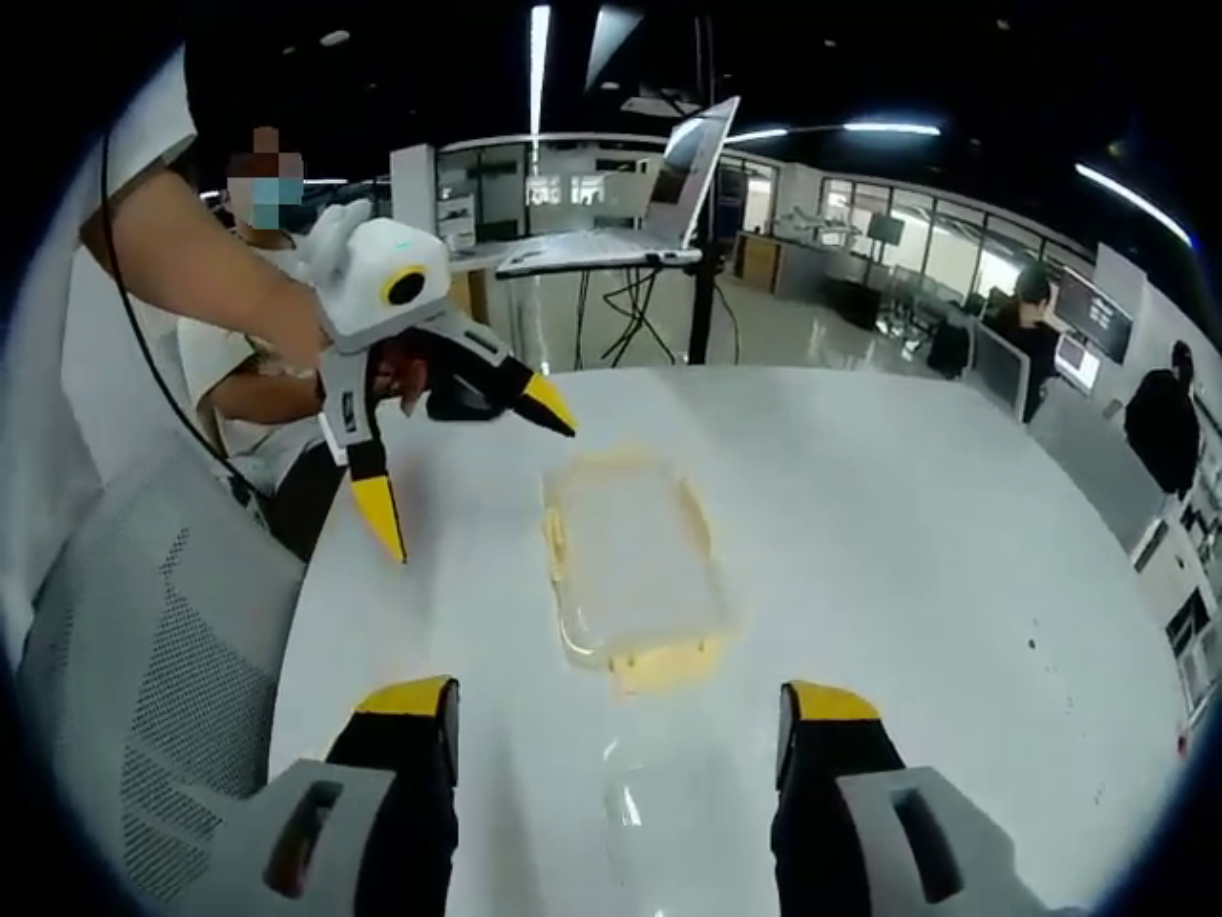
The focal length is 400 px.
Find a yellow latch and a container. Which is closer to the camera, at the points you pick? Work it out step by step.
Yellow latch: pixel (659, 665), depth: about 21.3 cm
Container: pixel (621, 566), depth: about 26.8 cm
Compare the depths: 21.3 < 26.8
Closer to the camera: yellow latch
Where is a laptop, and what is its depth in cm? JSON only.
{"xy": [684, 188], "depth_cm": 45.2}
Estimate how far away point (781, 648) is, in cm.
21.8
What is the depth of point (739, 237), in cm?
408.2
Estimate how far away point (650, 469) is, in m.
0.348
